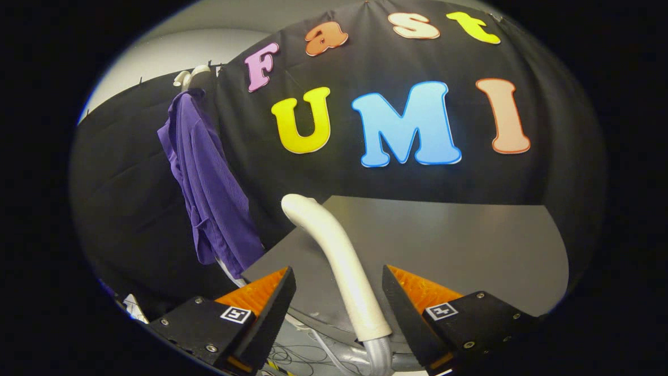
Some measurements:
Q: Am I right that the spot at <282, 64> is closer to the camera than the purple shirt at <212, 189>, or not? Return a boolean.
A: False
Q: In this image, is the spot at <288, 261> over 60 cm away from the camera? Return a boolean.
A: False
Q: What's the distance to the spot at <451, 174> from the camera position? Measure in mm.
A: 515 mm
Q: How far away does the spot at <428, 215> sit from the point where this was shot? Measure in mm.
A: 302 mm
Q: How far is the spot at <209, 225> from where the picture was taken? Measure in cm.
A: 36.5 cm
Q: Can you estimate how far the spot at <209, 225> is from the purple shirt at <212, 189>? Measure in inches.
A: 4.2 in
